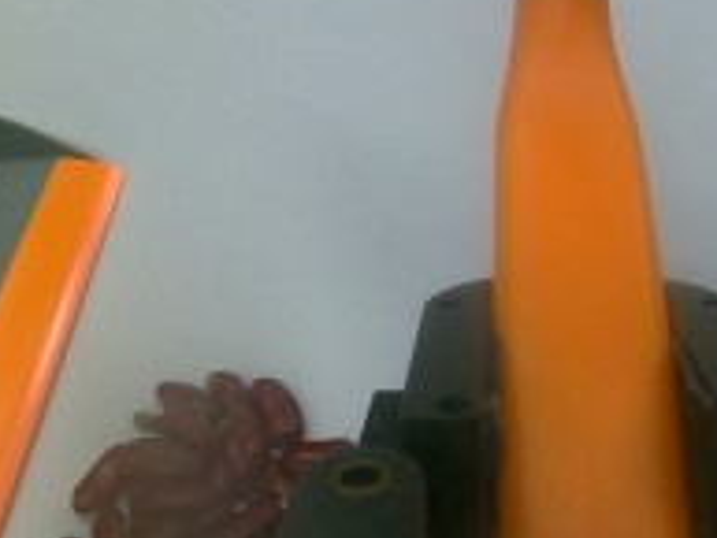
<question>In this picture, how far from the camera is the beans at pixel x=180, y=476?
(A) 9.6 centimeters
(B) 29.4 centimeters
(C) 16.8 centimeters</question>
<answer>(C)</answer>
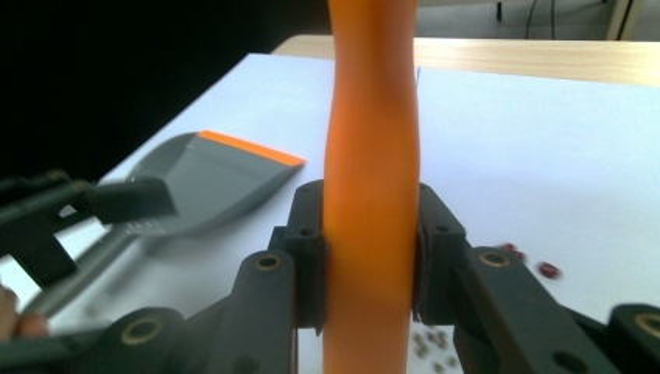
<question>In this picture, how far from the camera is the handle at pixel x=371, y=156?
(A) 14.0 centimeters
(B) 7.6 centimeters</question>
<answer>(B)</answer>
